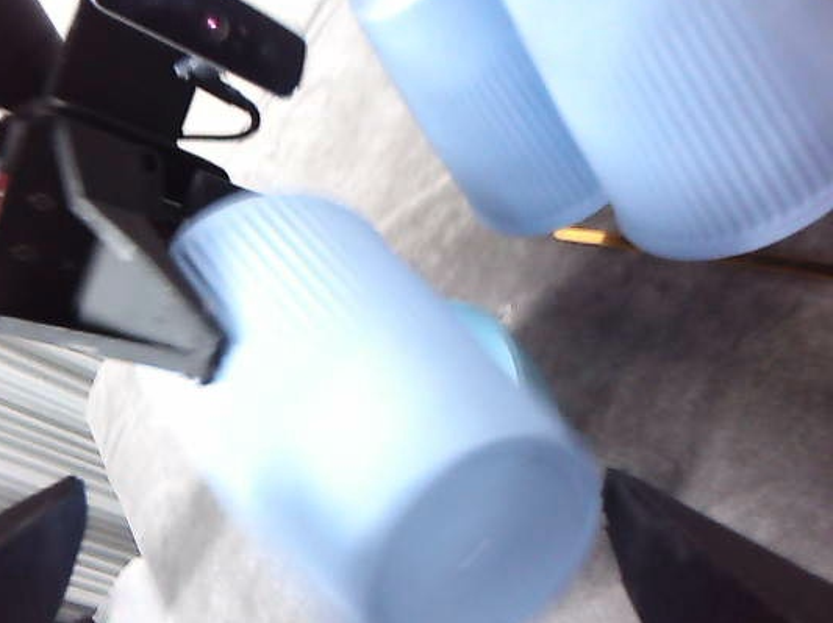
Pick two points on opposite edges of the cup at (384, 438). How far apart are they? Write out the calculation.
Physical span ≈ 13.1 cm
Opposite edges: (176, 238), (551, 599)
Apparent span = sqrt((551 - 176)^2 + (599 - 238)^2) = 521 px
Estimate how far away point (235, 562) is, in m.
0.421
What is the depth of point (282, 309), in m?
0.170
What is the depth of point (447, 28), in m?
0.220
